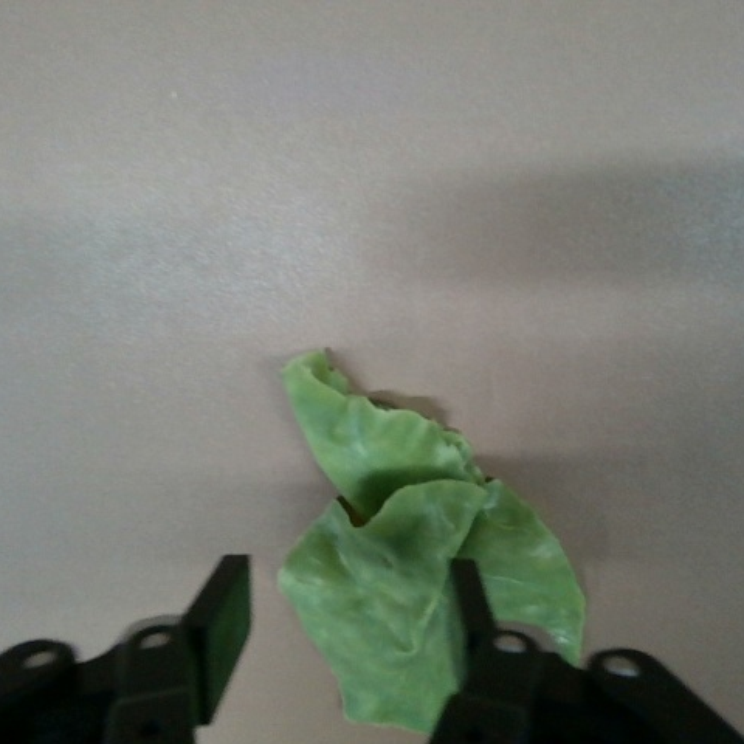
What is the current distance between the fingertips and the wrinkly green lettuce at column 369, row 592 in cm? about 0.8 centimeters
